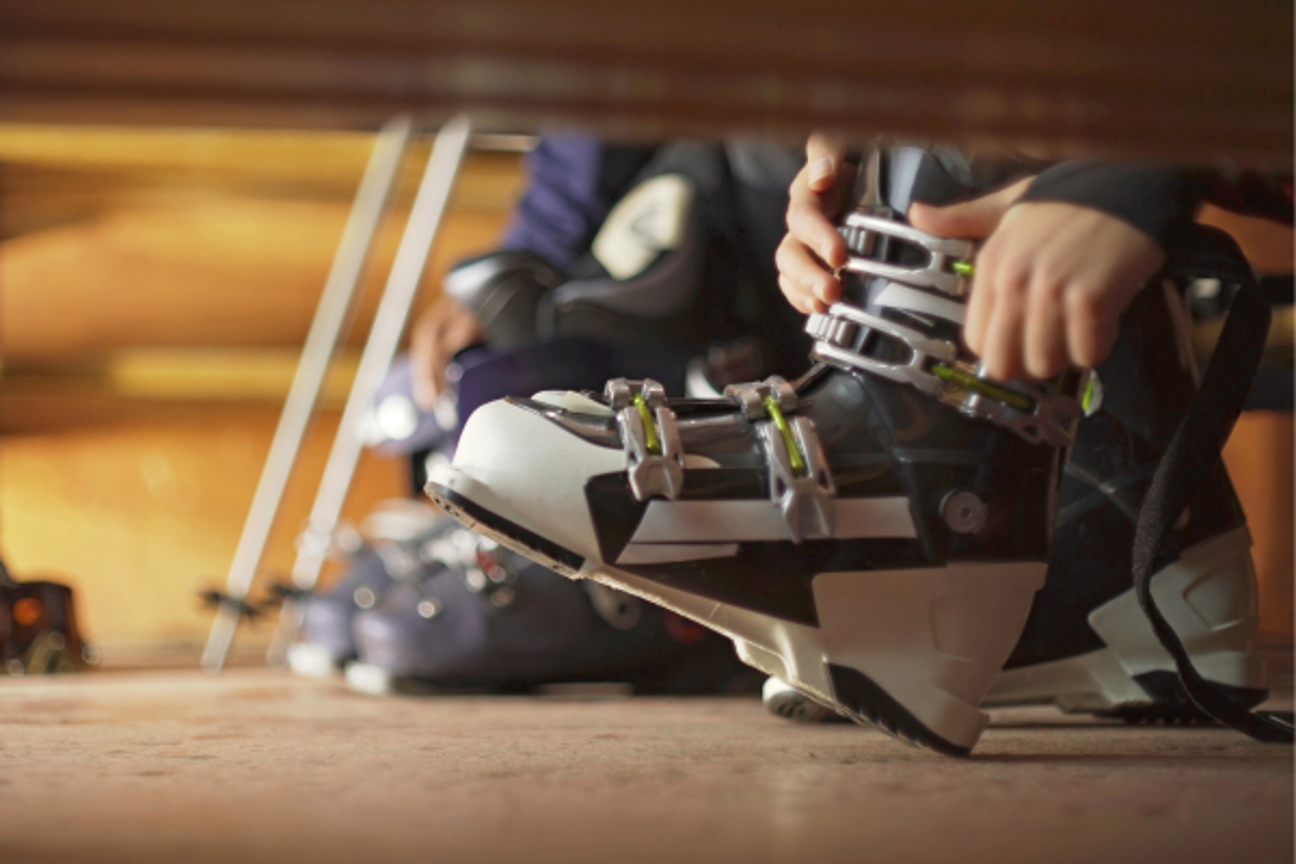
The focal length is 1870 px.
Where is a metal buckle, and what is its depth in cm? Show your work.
Location: (951, 379)
Endpoints: (808, 320), (1076, 428)
Apparent size = sqrt((1076 - 808)^2 + (428 - 320)^2) = 289 px
Physical size: about 14.4 cm
Distance = focal length * physical size / apparent size = 1870 * 14.4 / 289 = 93.2 cm
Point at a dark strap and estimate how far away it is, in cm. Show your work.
Location: (1199, 463)
Endpoints: (1195, 700), (1217, 238)
Apparent size = sqrt((1217 - 1195)^2 + (700 - 238)^2) = 463 px
Physical size: about 23.6 cm
Distance = focal length * physical size / apparent size = 1870 * 23.6 / 463 = 95.3 cm
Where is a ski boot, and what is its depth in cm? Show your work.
Location: (811, 495)
Endpoints: (428, 489), (1050, 495)
Apparent size = sqrt((1050 - 428)^2 + (495 - 489)^2) = 622 px
Physical size: about 30.7 cm
Distance = focal length * physical size / apparent size = 1870 * 30.7 / 622 = 92.3 cm
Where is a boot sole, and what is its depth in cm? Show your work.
Location: (849, 638)
Endpoints: (426, 491), (1001, 664)
Apparent size = sqrt((1001 - 426)^2 + (664 - 491)^2) = 600 px
Physical size: about 29.6 cm
Distance = focal length * physical size / apparent size = 1870 * 29.6 / 600 = 92.3 cm
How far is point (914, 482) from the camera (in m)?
0.937
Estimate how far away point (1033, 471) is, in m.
0.948
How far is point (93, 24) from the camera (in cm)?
61.6
